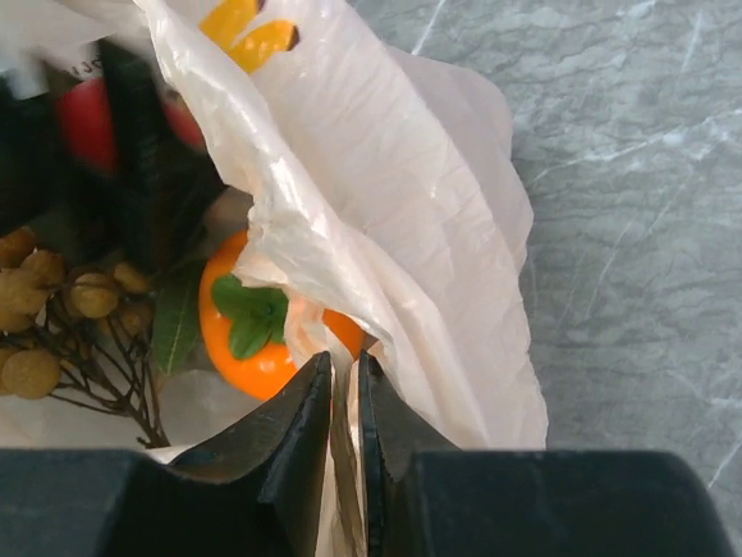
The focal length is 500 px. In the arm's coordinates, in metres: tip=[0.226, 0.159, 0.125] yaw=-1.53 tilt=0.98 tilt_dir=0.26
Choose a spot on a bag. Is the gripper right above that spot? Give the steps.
Bag: pixel (366, 147)
Spot straight below the gripper: (342, 367)
Gap right in the image ≈ 0.005 m
Gap up in the image ≈ 0.070 m
Image right, in the arm's axes = (cos(yaw), sin(yaw)) = (cos(-1.53), sin(-1.53)) = (0.041, -0.999)
Image up, in the arm's axes = (-sin(yaw), cos(yaw)) = (0.999, 0.041)
Move = gap right × image right + gap up × image up = 0.005 × (0.041, -0.999) + 0.070 × (0.999, 0.041) = (0.070, -0.002) m
Goal = tip + move = (0.226, 0.159) + (0.070, -0.002) = (0.296, 0.157) m
Distance to move = √(0.070² + (-0.002)²) = 0.070 m
Lined up (within 0.02 m)? 0.070 ≥ 0.02, so no
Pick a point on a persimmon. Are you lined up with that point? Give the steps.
Persimmon: pixel (246, 346)
Spot straight below the gripper: (342, 367)
Gap right in the image ≈ -0.067 m
Gap up in the image ≈ 0.006 m
Image right, in the arm's axes = (cos(yaw), sin(yaw)) = (cos(-1.53), sin(-1.53)) = (0.041, -0.999)
Image up, in the arm's axes = (-sin(yaw), cos(yaw)) = (0.999, 0.041)
Move = gap right × image right + gap up × image up = -0.067 × (0.041, -0.999) + 0.006 × (0.999, 0.041) = (0.003, 0.067) m
Goal = tip + move = (0.226, 0.159) + (0.003, 0.067) = (0.229, 0.226) m
Distance to move = √(0.003² + 0.067²) = 0.067 m
Lined up (within 0.02 m)? 0.067 ≥ 0.02, so no
